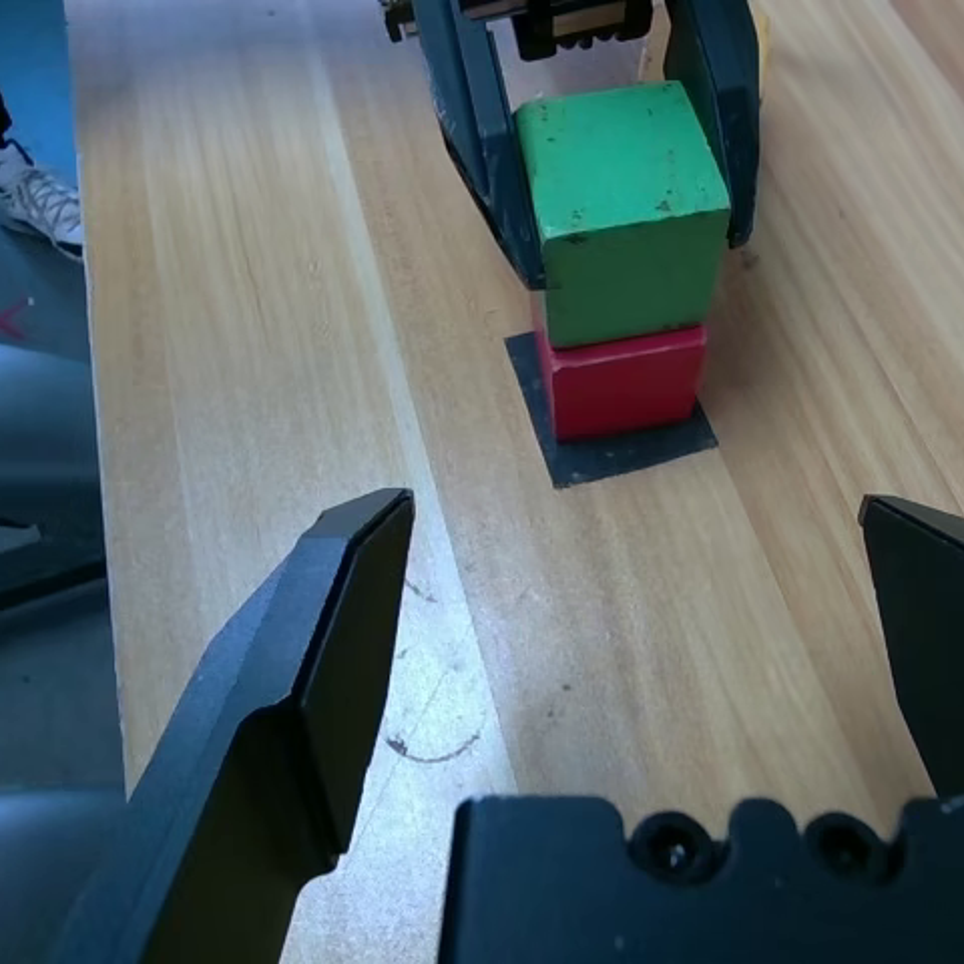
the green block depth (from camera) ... 0.170 metres.
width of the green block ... 0.041 metres.
